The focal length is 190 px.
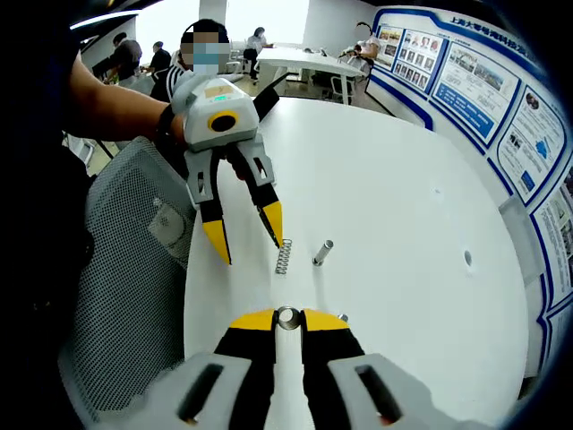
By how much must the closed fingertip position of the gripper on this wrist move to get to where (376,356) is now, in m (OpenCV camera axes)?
(0.027, -0.012, -0.075)

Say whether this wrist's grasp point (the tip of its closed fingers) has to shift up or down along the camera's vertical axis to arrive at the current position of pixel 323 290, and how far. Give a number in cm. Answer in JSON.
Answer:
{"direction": "down", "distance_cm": 3.5}

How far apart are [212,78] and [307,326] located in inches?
8.60

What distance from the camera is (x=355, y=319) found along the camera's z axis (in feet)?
0.748

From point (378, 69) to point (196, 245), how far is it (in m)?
4.266

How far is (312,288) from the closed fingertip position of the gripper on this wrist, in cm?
13.0

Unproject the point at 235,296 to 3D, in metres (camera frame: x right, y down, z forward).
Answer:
(-0.072, 0.101, 0.231)

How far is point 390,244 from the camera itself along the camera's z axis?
0.303m

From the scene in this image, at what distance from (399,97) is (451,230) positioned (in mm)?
3195

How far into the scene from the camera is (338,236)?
301 mm

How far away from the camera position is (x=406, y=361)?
0.616ft

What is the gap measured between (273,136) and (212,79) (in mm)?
320

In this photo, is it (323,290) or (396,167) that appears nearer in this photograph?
(323,290)

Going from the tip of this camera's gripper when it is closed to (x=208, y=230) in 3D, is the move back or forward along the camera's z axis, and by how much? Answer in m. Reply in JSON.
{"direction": "forward", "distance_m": 0.052}

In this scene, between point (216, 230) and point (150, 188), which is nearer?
point (216, 230)

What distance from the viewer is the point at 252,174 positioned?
0.194 meters

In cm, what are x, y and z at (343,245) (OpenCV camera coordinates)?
(8.5, 3.9, 29.2)

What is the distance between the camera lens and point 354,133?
50.4 cm

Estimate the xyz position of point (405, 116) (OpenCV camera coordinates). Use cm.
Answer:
(184.7, -167.2, 227.9)

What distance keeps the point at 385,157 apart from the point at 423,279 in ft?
1.117

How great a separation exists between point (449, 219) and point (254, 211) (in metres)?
0.480

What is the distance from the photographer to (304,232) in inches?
11.71

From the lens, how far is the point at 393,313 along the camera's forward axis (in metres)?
0.233

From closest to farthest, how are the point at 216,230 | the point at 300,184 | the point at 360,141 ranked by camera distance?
1. the point at 216,230
2. the point at 300,184
3. the point at 360,141

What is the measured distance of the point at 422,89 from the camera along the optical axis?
5.721 feet

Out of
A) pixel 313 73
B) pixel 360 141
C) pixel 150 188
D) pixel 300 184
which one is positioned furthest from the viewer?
pixel 313 73
